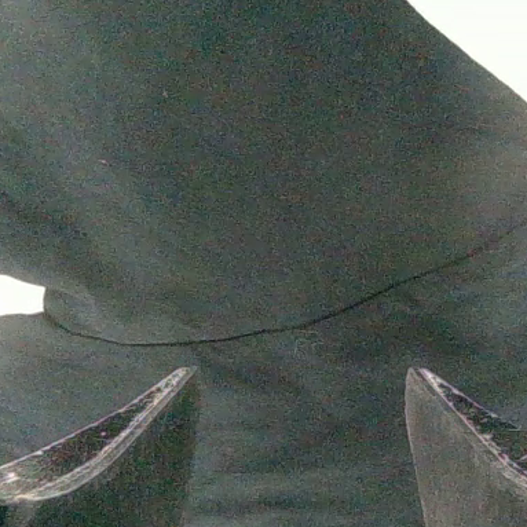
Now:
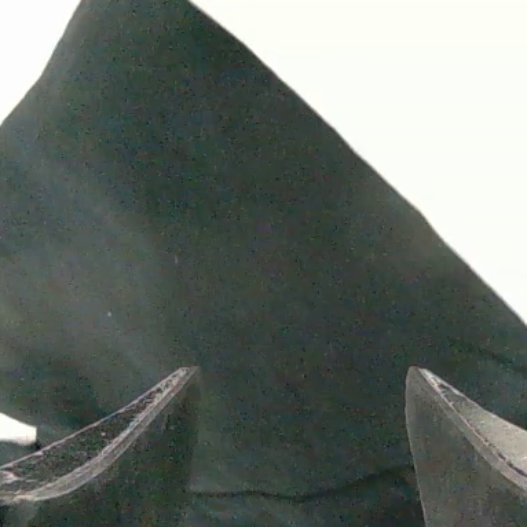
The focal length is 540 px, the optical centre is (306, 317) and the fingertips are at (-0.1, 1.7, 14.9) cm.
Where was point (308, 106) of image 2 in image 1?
out of view
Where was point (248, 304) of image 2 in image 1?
[241, 128]
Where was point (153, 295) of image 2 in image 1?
[145, 134]
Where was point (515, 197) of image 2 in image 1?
out of view
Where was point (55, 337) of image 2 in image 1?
[53, 195]
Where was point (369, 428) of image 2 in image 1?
[372, 236]
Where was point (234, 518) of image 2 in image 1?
[240, 361]
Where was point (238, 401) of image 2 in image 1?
[237, 233]
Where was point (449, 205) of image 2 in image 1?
out of view
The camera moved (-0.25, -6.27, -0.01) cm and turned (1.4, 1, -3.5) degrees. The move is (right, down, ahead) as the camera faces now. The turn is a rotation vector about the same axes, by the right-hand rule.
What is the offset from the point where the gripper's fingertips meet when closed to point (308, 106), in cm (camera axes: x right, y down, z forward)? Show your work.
Match in image 1: out of view, so can't triangulate
Depth ~ 17.6 cm
Right of the camera = (x - centre x) * depth / focal length = (308 - 306) * 17.6 / 540 = 0.1 cm
Down from the camera = (y - centre y) * depth / focal length = (106 - 317) * 17.6 / 540 = -6.9 cm
From the fingertips = (right, down, depth) - fingertips = (0.1, -6.9, 17.6) - (-0.1, 1.7, 14.9) = (0.2, -8.6, 2.7) cm
Would closing now pinch that exact spot? no
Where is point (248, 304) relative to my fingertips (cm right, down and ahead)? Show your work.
Match in image 1: (241, 128)
Lens distortion: small
Corrected for the turn = (241, 128) rotated by (-1.4, -1, 3.5) degrees = (243, 138)
Shift in y = 138 - 304 = -166 px
Pixels from centre = 138 - 317 = -179 px
Depth = (focal length * move down - pixels from centre * move ahead) / shift = (540 * (-6.27) - (-179) * (-0.01)) / (-166) = (-3385.8 - 1.79) / (-166) = -3387.59 / (-166) = 20.4 cm
Right of the camera = (x - centre x) * depth / focal length = (248 - 306) * 20.4 / 540 = -2.2 cm
Down from the camera = (y - centre y) * depth / focal length = (304 - 317) * 20.4 / 540 = -0.5 cm
From the fingertips = (right, down, depth) - fingertips = (-2.2, -0.5, 20.4) - (-0.1, 1.7, 14.9) = (-2.1, -2.2, 5.5) cm
Would closing now pinch that exact spot? no
